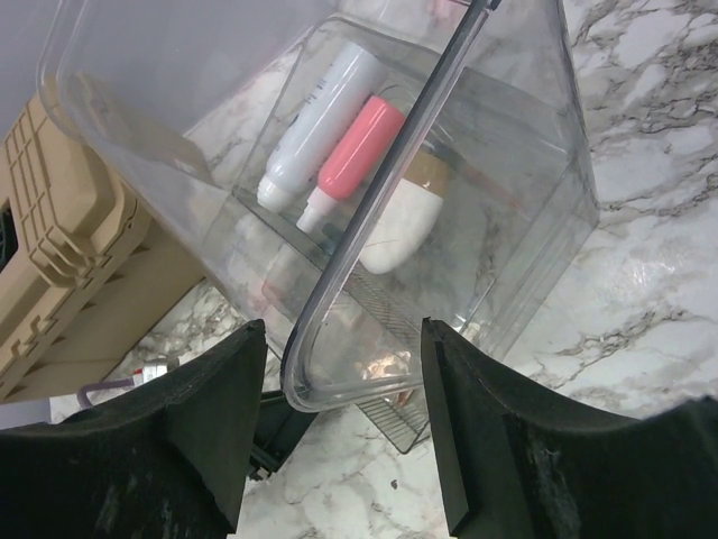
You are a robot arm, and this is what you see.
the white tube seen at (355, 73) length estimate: 14.7 cm
